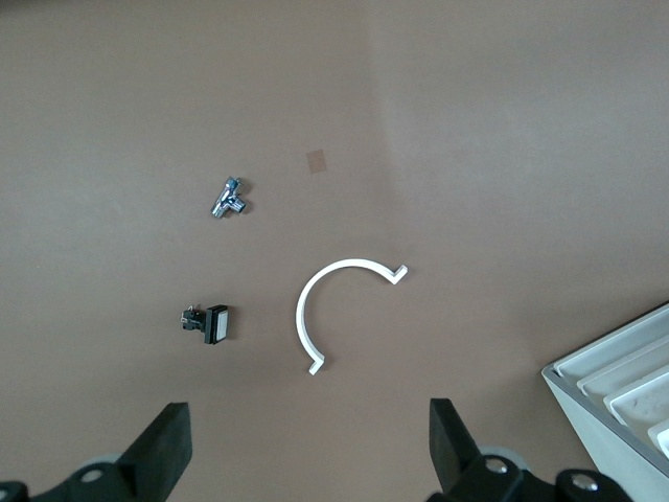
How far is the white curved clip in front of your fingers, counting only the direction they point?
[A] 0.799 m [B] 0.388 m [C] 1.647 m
[B] 0.388 m
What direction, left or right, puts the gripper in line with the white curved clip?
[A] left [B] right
[B] right
